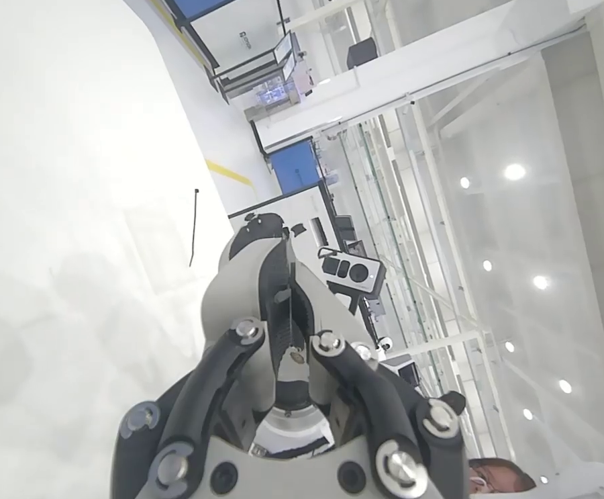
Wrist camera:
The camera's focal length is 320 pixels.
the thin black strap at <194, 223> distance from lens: 17.7 inches
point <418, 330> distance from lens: 205.2 inches
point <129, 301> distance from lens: 10.3 inches
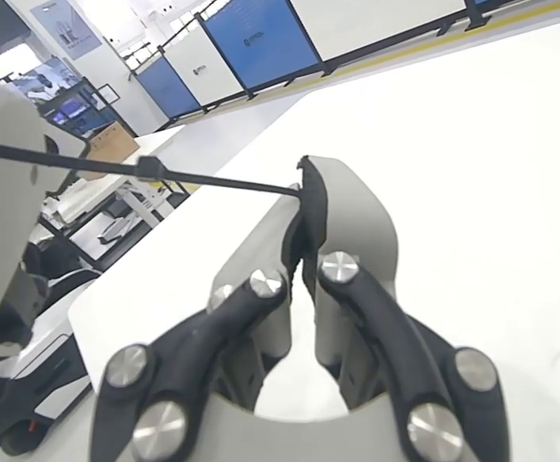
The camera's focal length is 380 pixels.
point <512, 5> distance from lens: 72.0 inches
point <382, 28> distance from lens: 93.0 inches
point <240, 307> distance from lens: 3.4 inches
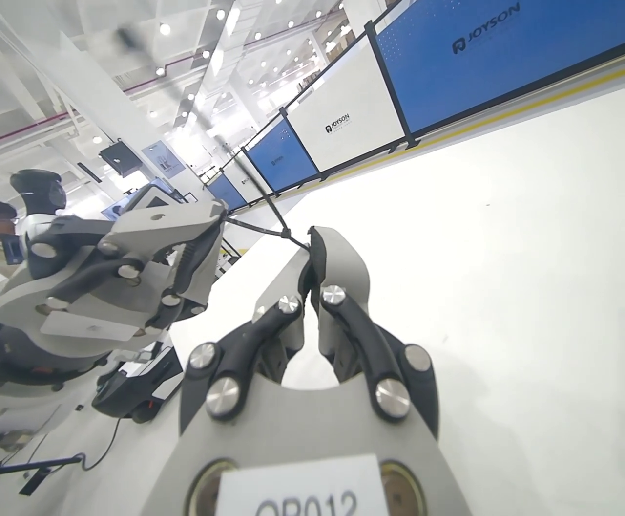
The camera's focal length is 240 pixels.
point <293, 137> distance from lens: 113.8 inches
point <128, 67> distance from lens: 206.1 inches
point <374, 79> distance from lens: 79.8 inches
